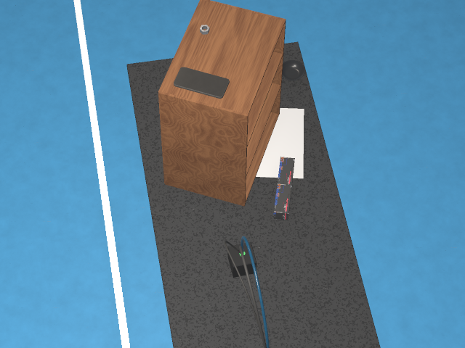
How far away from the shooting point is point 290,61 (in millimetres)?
4154

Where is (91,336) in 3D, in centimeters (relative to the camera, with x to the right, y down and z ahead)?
(-52.2, 60.3, 456.2)

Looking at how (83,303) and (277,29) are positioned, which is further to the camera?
(83,303)

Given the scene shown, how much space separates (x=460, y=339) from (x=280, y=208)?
115.5 cm

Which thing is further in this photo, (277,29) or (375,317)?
(375,317)

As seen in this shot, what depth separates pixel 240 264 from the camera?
11.995 ft

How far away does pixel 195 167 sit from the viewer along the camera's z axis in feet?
12.336

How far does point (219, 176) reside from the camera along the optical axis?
375.7 centimetres

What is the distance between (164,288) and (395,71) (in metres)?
1.997

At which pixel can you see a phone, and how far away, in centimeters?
(201, 83), 351.4 centimeters

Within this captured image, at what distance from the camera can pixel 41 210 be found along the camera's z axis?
486.9 cm

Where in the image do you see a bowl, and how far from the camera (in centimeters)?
[293, 70], 415.4 centimeters

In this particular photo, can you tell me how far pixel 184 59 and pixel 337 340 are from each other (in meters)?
0.937

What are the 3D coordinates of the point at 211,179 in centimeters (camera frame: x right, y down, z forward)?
(-6.4, 1.7, 378.3)

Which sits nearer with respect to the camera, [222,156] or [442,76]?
[222,156]

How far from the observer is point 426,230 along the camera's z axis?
483.1 centimetres

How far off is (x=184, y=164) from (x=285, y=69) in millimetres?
605

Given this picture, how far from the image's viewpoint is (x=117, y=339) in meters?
4.554

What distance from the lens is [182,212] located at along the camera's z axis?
383.7cm
